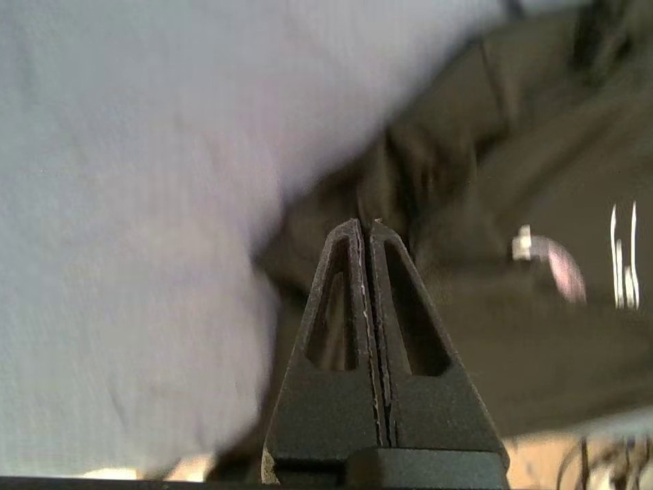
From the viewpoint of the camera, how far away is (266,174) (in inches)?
9.56

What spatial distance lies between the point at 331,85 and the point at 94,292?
17.2 centimetres

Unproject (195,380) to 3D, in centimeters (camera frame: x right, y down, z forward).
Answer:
(-7.0, 7.2, 23.3)

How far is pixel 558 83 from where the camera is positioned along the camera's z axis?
0.30m

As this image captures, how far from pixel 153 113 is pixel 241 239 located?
0.08 m

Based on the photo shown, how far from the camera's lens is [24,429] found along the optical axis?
21.0 centimetres

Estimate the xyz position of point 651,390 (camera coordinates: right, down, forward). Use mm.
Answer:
(249, 112, 334)

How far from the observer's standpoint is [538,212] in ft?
0.99

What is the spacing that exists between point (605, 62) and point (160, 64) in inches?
11.41

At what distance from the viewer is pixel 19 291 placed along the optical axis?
196 mm

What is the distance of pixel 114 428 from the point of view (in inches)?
8.92

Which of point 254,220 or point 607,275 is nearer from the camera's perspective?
point 254,220

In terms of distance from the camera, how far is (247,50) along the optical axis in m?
0.24

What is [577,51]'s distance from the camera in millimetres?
305

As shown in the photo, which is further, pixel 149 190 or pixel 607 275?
pixel 607 275

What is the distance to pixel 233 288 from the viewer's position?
233 millimetres

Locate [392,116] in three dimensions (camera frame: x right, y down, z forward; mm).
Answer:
(41, -80, 277)

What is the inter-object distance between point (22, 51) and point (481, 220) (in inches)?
9.65

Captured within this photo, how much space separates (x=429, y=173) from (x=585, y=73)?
0.15m

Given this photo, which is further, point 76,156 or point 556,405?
point 556,405

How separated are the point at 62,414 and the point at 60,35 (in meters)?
0.18
